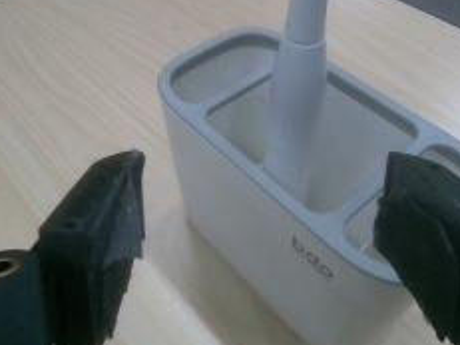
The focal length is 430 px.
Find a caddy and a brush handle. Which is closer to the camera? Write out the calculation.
Caddy: at (249, 220), depth ≈ 19.3 cm
Brush handle: at (299, 82), depth ≈ 17.1 cm
Depths: 17.1 < 19.3
Closer: brush handle
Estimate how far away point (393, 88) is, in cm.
36.5
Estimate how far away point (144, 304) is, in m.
0.251
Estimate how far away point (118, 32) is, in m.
0.420
